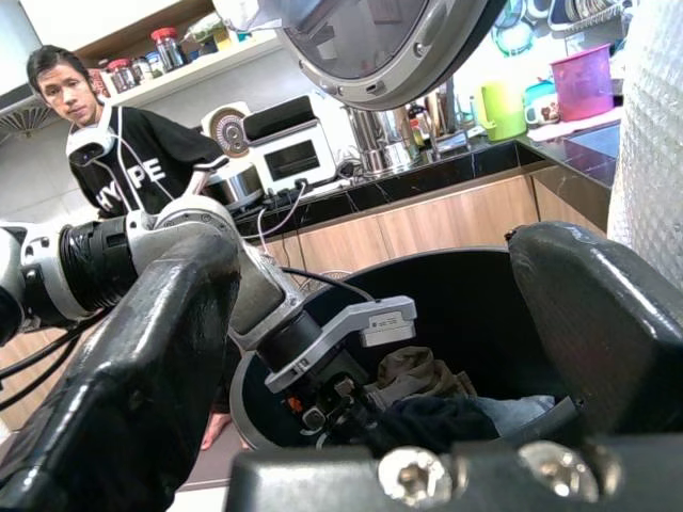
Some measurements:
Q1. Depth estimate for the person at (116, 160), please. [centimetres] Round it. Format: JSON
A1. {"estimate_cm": 128}

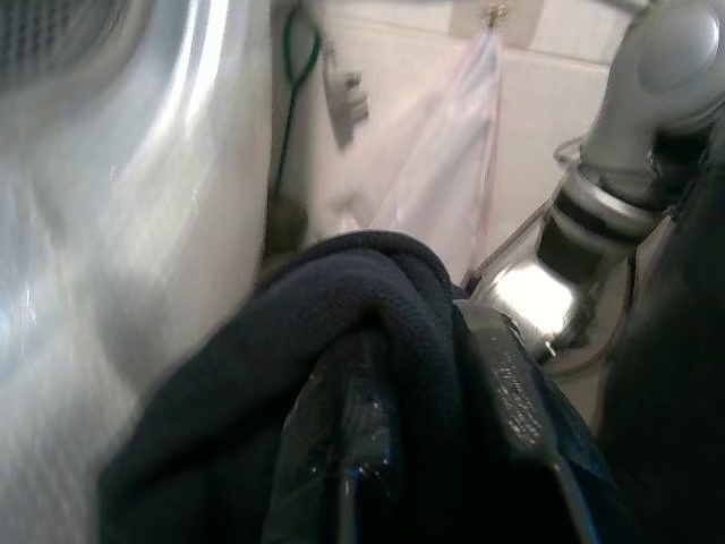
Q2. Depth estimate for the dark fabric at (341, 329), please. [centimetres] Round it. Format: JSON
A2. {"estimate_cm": 8}

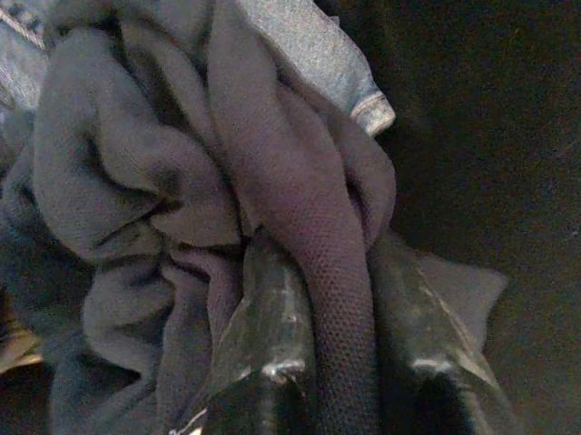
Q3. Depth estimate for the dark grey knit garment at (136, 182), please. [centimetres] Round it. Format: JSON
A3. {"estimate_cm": 8}

